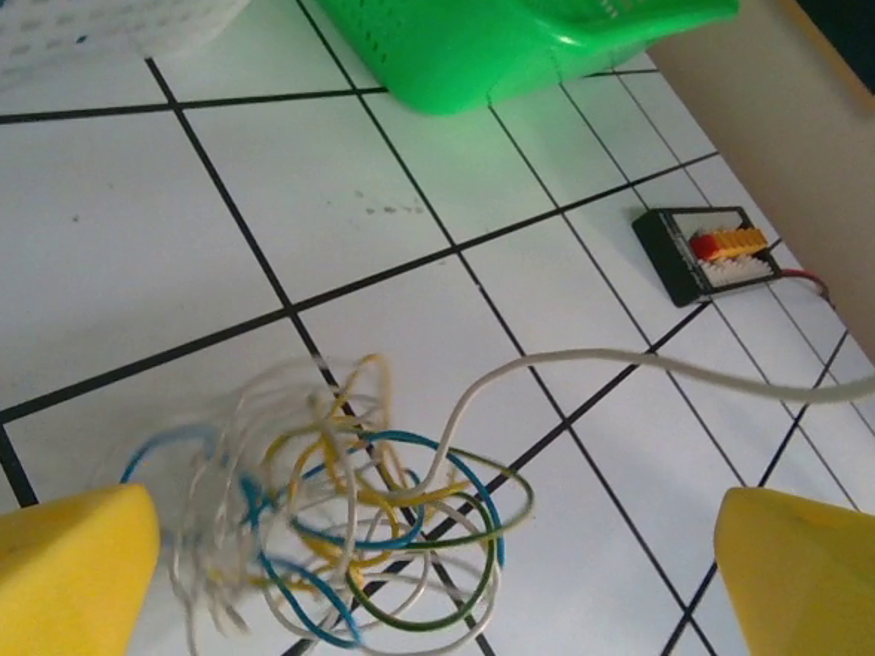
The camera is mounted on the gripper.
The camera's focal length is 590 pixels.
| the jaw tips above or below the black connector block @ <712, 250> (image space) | below |
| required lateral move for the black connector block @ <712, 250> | right |
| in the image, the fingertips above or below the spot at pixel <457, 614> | above |
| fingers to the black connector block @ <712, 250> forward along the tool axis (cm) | 30 |
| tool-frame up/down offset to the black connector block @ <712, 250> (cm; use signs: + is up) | -7 |
